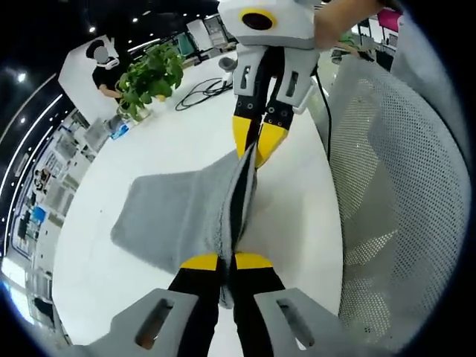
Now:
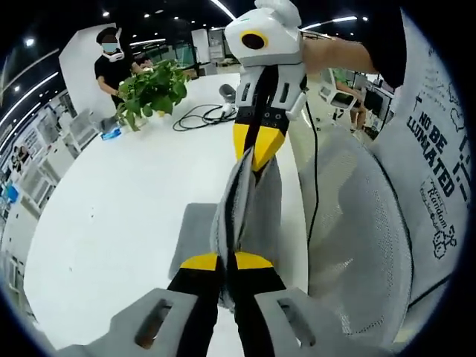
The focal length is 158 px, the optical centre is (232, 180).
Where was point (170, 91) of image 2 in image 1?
[167, 75]
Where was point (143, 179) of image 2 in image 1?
[146, 163]
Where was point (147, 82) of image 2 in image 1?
[140, 70]
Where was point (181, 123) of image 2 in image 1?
[184, 103]
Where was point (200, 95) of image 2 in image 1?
[200, 75]
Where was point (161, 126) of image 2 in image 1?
[164, 111]
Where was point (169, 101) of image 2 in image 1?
[165, 84]
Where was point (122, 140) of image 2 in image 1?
[129, 134]
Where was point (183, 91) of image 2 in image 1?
[178, 71]
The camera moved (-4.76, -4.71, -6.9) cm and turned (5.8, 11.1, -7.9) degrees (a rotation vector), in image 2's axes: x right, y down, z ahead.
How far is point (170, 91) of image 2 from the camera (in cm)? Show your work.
In image 1: (167, 75)
Lens distortion: too large to triangulate
Depth by eye ≈ 53.7 cm
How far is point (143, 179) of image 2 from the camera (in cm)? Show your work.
In image 1: (146, 163)
Lens distortion: too large to triangulate
Depth by eye ≈ 42.6 cm
